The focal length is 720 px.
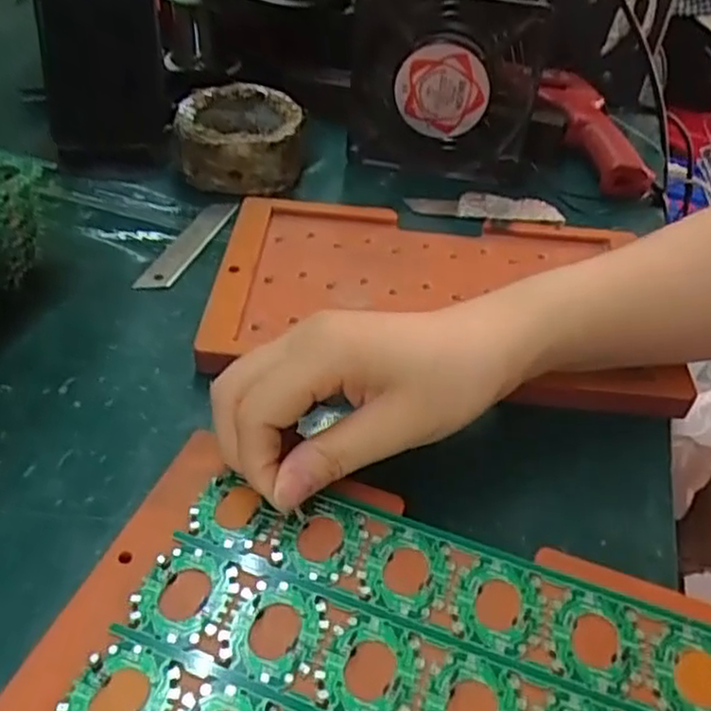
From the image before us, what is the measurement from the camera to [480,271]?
1.358ft

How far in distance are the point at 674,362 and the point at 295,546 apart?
0.649 ft

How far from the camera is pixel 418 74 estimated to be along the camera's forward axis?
17.98 inches

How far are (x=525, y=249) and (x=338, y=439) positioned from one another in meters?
0.210

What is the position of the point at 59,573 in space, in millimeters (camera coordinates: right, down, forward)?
(-110, 81, 269)

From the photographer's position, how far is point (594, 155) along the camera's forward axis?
512mm

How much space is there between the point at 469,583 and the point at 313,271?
198 millimetres

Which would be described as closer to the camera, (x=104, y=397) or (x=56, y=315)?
(x=104, y=397)

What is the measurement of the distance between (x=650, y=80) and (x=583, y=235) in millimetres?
237

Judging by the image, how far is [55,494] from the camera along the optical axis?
29.4cm

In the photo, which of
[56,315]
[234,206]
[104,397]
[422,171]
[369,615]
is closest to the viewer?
[369,615]

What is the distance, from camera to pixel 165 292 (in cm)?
39.0

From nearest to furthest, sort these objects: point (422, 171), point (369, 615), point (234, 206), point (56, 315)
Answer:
point (369, 615), point (56, 315), point (234, 206), point (422, 171)

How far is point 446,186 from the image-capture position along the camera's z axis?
506 millimetres

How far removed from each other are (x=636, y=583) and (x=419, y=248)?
22.4cm

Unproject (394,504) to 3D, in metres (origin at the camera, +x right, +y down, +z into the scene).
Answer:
(0.016, 0.059, 0.287)

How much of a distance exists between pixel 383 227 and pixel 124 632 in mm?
270

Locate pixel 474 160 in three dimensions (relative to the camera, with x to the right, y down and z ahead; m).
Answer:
(0.081, -0.133, 0.491)

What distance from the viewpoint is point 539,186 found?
50.4cm

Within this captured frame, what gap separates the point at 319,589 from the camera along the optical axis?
0.837 ft

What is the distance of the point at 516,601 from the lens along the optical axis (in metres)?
0.258

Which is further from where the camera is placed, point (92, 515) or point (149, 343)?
point (149, 343)

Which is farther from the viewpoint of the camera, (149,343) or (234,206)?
(234,206)
